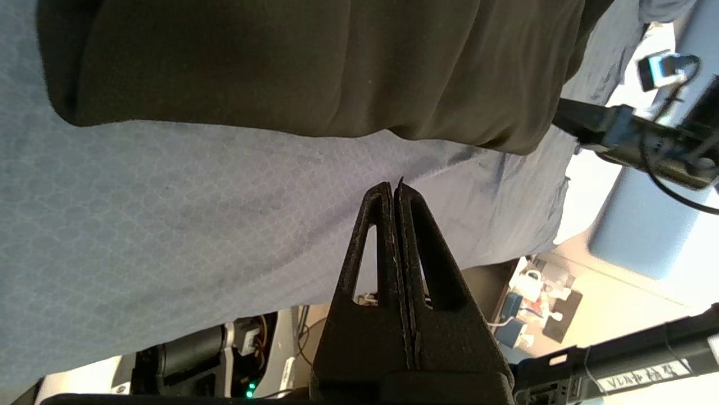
Depth-wise, the point at x=628, y=251 exceeds the point at x=45, y=298 by 123.2 cm.
The z-distance from the camera to the point at x=518, y=254 is 95.6 cm.
From the point at x=160, y=138 to the point at x=628, y=251 it is 167.4 cm.
The estimated distance from the point at x=107, y=46 to the point at x=518, y=254 is 100.5 cm.
The picture puts the point at x=105, y=346 at a depth of 18.6 cm.
The camera's distance to the point at x=107, y=46 comes out to 9.1 cm.
The 3D distance between the point at x=105, y=346 and the point at x=455, y=101 comes to 24.3 cm.
Of the point at x=455, y=101 and the point at x=160, y=138, the one with the larger depth is the point at x=455, y=101.
